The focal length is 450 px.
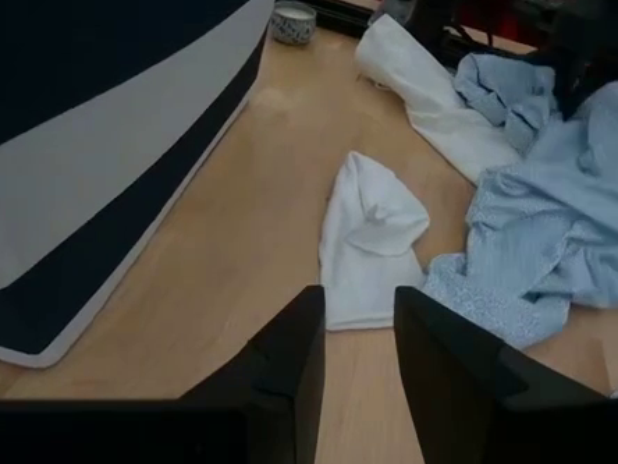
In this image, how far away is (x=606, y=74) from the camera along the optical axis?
0.426 metres

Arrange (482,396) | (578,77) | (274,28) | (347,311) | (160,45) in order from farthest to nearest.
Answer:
1. (274,28)
2. (578,77)
3. (347,311)
4. (160,45)
5. (482,396)

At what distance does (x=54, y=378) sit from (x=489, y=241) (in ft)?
1.046

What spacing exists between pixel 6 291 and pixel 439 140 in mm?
403

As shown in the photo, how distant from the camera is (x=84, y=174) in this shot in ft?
0.630

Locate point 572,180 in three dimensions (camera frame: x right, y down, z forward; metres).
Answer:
(0.232, -0.045, 0.387)

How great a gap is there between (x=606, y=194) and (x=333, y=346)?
0.284m

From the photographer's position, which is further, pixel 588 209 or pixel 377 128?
pixel 377 128

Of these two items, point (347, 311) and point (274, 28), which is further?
point (274, 28)

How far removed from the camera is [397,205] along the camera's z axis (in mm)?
387

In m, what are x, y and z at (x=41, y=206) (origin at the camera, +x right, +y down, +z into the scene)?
(-0.103, -0.010, 0.175)

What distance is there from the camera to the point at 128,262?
0.298 metres

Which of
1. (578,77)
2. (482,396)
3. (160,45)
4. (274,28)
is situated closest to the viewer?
(482,396)

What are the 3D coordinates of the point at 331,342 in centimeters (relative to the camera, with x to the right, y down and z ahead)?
(1.5, 7.1, 29.2)

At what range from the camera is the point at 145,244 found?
31.9 centimetres

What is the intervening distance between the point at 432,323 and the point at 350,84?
1.609ft

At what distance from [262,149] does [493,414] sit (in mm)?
381

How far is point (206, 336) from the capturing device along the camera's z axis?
28.0 centimetres

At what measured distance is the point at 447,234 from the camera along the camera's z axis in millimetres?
380

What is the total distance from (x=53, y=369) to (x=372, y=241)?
229 millimetres

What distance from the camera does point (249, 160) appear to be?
40.5 cm

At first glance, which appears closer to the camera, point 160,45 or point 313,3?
point 160,45

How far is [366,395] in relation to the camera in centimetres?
27.1
